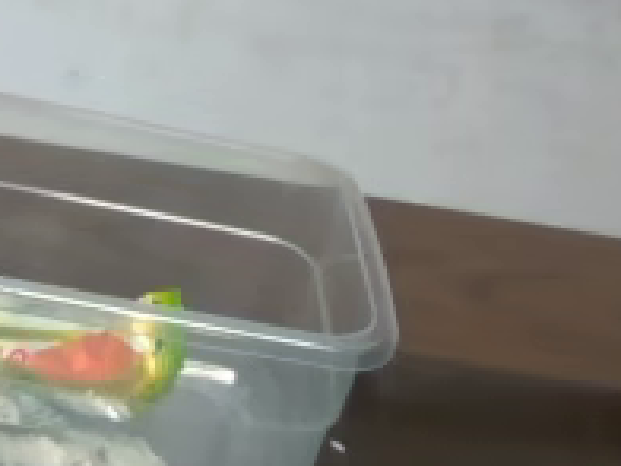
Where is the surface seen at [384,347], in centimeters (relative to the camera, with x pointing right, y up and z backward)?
(1.9, -3.1, -28.1)

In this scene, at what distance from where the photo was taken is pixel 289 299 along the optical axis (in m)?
0.388

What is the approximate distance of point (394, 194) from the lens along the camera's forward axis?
0.654m

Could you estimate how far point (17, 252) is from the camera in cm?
39.3

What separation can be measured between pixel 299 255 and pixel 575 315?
24.6cm

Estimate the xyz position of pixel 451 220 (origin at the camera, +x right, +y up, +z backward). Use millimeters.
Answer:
(85, 6, -651)

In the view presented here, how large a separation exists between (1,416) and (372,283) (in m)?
0.117

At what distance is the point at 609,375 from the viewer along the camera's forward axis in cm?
52.8

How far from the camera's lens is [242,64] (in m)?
0.601

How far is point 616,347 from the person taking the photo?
0.559 metres

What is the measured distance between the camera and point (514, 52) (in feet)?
2.059

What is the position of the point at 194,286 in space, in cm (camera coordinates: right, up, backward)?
(-4.6, -2.2, -40.2)

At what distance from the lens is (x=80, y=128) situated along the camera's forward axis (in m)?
0.375

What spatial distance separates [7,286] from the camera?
0.259 m
